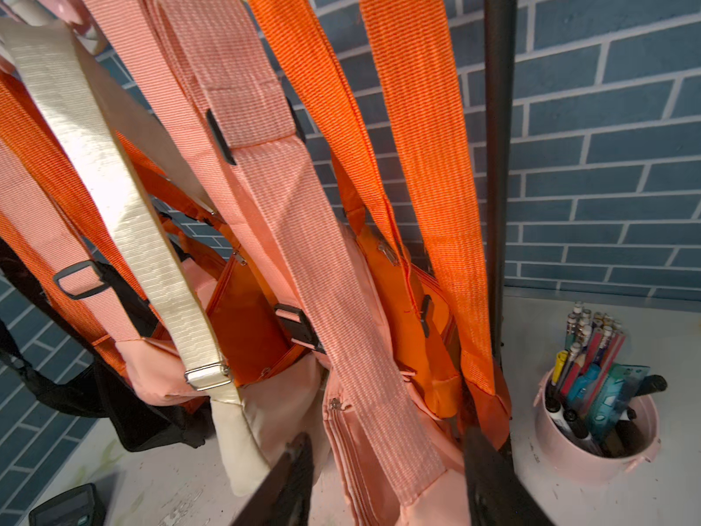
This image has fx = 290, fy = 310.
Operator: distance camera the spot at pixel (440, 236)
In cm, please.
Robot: Roughly 18.5 centimeters from the viewpoint.
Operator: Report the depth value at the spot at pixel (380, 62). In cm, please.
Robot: The depth is 14.1 centimeters.
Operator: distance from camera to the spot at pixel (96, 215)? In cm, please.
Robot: About 28.1 centimeters from the camera.
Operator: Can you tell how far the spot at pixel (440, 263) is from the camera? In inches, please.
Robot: About 7.8 inches.
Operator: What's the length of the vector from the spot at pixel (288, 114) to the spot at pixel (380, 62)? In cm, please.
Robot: About 5.8 centimeters, straight-line.
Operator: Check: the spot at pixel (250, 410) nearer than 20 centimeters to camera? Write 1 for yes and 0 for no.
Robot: 0
